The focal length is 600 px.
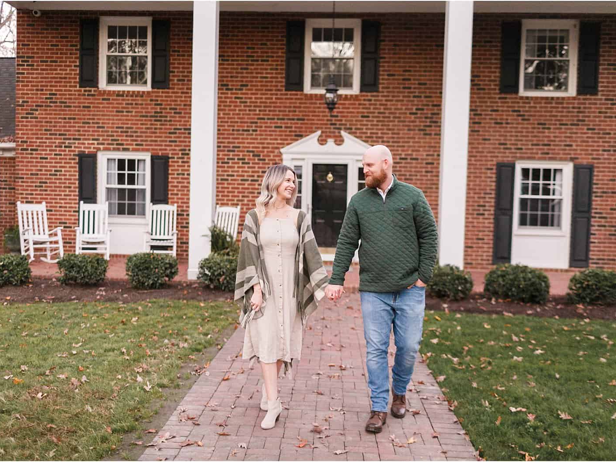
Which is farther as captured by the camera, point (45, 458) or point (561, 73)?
point (561, 73)

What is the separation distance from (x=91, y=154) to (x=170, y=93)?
2106 mm

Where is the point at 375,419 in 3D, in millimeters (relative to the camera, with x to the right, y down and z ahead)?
(454, 1263, 4063)

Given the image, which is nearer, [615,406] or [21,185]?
[615,406]

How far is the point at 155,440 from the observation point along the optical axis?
3.79 metres

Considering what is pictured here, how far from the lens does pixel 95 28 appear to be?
41.0ft

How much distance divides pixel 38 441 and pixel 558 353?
498 cm

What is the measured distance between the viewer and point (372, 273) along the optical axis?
412 cm

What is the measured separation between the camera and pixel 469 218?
12.5 metres

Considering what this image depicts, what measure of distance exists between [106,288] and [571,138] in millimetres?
9422

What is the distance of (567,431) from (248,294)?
239 centimetres

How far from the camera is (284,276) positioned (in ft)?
13.5

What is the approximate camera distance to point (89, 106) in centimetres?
1267

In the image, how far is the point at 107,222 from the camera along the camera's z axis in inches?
500

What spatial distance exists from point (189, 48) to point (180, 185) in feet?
9.28

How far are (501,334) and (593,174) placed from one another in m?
6.76

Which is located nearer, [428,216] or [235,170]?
[428,216]

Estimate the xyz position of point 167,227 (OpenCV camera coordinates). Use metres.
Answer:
(-2.85, -0.07, 12.24)

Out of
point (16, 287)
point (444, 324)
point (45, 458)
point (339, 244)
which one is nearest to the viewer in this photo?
point (45, 458)

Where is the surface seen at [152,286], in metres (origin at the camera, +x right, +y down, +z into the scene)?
(-2.40, 0.85, 9.28)

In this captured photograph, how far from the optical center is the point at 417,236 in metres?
4.15

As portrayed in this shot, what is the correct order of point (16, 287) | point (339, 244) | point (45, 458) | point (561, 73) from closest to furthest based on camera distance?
1. point (45, 458)
2. point (339, 244)
3. point (16, 287)
4. point (561, 73)

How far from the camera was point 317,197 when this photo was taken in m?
12.6
